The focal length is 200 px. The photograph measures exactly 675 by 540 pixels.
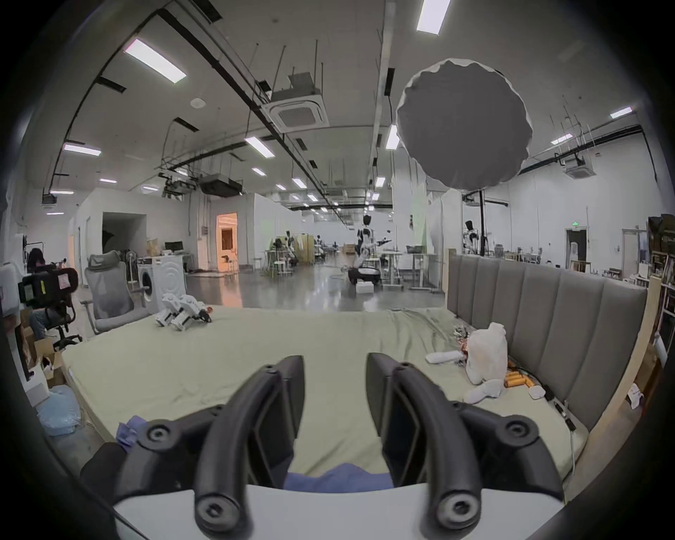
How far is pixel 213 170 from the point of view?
6.126 m

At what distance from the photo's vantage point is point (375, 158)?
6.685 metres

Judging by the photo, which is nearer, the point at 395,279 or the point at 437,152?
the point at 437,152

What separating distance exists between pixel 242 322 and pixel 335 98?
6.182m

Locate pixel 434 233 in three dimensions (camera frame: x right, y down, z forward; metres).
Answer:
(1.949, -0.742, 3.718)

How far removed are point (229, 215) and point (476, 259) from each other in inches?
324.02

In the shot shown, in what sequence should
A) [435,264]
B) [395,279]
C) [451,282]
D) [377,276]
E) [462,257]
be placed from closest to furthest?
[462,257], [451,282], [435,264], [377,276], [395,279]

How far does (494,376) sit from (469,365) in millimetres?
104

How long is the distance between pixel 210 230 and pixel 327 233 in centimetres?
484.1

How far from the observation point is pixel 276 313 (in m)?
1.197

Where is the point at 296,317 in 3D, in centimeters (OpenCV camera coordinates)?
(-24.2, 27.5, 112.2)

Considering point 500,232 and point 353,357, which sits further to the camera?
point 500,232

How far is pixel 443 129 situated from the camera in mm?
861

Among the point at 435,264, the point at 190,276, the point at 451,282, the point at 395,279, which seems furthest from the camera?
the point at 190,276

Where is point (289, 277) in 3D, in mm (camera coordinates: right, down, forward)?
(-1364, 209, 5574)

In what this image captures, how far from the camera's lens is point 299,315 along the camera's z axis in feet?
3.858

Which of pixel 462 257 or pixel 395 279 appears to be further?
pixel 395 279

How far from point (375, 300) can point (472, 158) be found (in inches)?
103.23

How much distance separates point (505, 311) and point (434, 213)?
3551 millimetres

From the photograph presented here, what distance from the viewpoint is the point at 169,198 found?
5649 millimetres

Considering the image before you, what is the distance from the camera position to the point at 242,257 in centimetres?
701.8

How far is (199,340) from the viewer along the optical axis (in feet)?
2.467

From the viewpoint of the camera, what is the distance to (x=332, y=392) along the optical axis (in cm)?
50.6
